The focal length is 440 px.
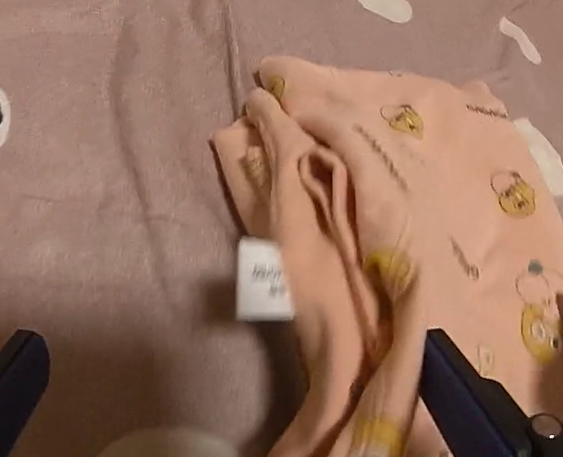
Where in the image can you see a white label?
[264,281]

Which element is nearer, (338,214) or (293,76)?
(338,214)

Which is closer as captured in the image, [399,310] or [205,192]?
[399,310]

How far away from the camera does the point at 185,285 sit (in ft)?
0.47

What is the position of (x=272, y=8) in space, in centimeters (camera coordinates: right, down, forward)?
(-0.3, -13.3, 23.9)

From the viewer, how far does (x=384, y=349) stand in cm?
11.1

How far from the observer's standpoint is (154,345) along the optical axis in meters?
0.13

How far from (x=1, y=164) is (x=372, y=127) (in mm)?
142

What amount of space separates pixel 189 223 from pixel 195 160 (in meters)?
0.03

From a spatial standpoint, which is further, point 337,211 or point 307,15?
point 307,15

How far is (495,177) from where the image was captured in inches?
7.94

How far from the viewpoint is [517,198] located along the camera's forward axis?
196 mm

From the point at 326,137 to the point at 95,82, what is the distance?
109 millimetres

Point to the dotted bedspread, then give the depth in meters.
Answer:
(93, 46), 0.185 meters

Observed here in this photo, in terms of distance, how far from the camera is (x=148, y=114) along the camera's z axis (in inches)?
6.83

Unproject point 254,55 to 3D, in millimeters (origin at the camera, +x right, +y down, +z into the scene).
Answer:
(-13, -89, 211)

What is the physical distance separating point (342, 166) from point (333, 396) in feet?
0.23

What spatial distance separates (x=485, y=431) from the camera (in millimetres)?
73

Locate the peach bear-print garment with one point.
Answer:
(440,209)

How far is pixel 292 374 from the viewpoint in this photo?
146 mm
